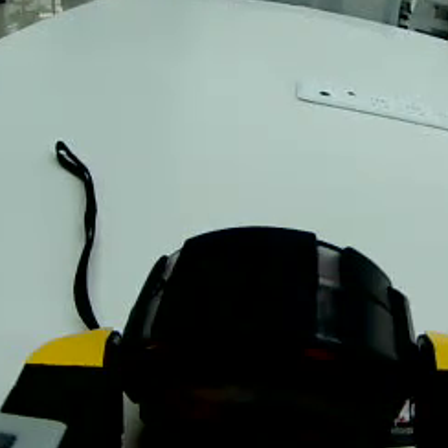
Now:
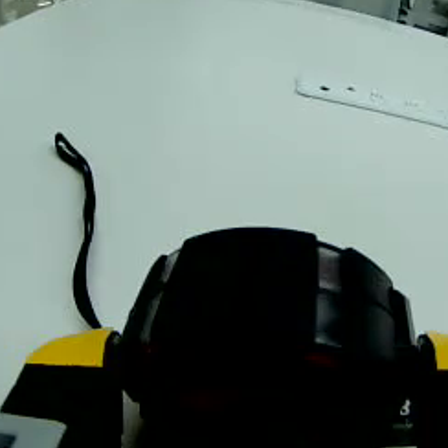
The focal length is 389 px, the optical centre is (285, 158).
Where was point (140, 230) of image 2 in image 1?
[142, 234]
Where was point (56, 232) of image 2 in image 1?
[56, 238]
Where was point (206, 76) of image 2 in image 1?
[207, 83]
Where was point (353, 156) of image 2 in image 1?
[355, 160]
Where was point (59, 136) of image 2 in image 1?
[60, 144]
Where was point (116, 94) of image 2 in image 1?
[118, 103]
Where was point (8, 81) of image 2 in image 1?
[10, 91]
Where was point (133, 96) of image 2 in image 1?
[135, 104]
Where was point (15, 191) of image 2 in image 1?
[19, 199]
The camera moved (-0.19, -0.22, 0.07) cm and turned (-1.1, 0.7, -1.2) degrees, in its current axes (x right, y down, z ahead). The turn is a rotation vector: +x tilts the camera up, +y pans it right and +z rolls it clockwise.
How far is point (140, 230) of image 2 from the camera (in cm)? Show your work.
Match in image 1: (142, 234)
Lens distortion: too large to triangulate
Depth by eye: about 19.6 cm
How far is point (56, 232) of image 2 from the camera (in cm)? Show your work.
Match in image 1: (56, 238)
Lens distortion: too large to triangulate
Depth by eye: about 17.9 cm
